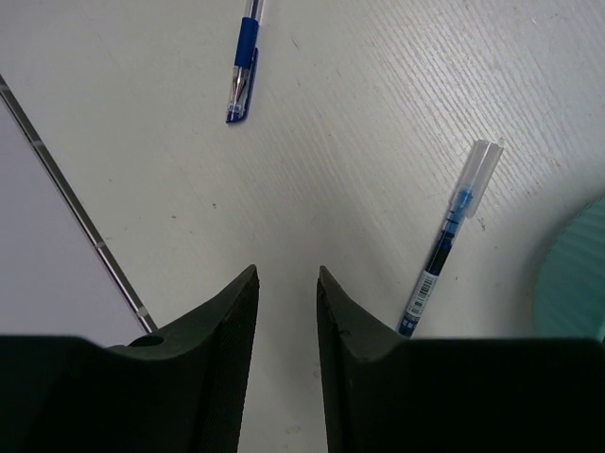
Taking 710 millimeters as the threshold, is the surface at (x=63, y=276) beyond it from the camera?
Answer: Nope
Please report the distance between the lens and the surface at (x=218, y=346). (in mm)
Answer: It's 82 millimeters away.
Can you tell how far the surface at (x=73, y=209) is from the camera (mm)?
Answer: About 295 millimeters from the camera.
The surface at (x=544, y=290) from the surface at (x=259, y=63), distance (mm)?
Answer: My estimate is 210 millimeters.
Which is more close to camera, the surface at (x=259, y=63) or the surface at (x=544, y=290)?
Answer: The surface at (x=544, y=290).
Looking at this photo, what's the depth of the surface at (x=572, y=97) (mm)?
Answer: The surface at (x=572, y=97) sits about 199 millimeters away.
